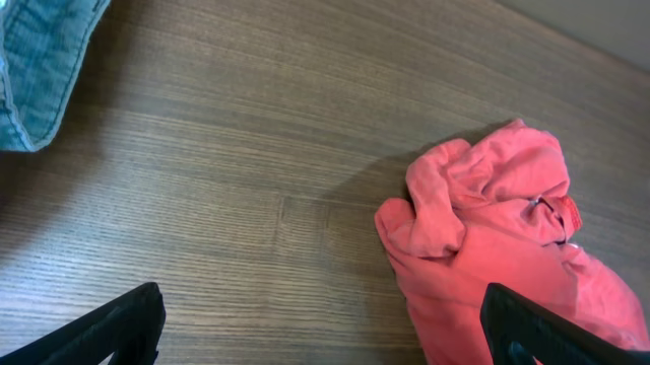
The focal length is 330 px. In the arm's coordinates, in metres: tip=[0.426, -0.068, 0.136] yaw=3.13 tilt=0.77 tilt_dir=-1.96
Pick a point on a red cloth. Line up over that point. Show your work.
Red cloth: at (489, 223)
Spot straight below the gripper: (252, 280)
Error right in the image: about 0.158 m
Error up in the image: about 0.040 m
Image right, in the arm's axes = (cos(yaw), sin(yaw)) = (cos(3.13), sin(3.13)) = (-1.000, 0.012)
Image up, in the arm's axes = (-sin(yaw), cos(yaw)) = (-0.012, -1.000)
Move = error right * image right + error up * image up = 0.158 * (-1.000, 0.012) + 0.040 * (-0.012, -1.000) = (-0.158, -0.038) m
Target = tip + move = (0.426, -0.068) + (-0.158, -0.038) = (0.268, -0.106) m
Length of the move = sqrt((-0.158)^2 + (-0.038)^2) = 0.163 m
Lined up already (within 0.02 m)? 0.163 >= 0.02, so no
